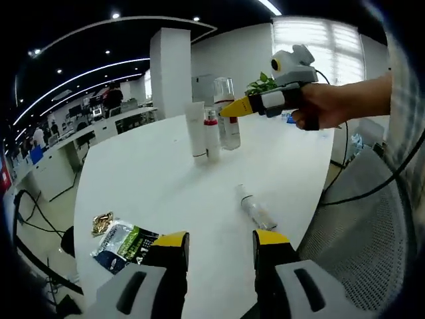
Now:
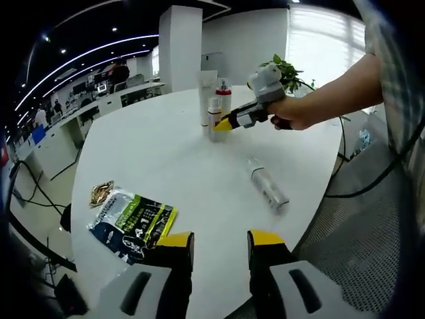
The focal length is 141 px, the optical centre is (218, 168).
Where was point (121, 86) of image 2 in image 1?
[115, 111]
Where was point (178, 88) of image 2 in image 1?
[171, 114]
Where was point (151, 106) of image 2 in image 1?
[145, 133]
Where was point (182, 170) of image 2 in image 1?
[176, 201]
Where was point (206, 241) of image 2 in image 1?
[201, 267]
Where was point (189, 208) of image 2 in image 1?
hidden
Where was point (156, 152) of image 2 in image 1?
[151, 184]
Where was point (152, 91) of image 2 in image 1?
[146, 115]
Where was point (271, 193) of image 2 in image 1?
[260, 219]
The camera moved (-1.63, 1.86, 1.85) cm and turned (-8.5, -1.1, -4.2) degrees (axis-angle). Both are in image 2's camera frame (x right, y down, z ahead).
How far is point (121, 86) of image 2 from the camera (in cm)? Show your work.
In image 1: (115, 111)
Lens distortion: too large to triangulate
Depth ≈ 216.4 cm
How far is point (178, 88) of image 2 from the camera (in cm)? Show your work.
In image 1: (171, 114)
Lens distortion: too large to triangulate
Depth ≈ 236.2 cm
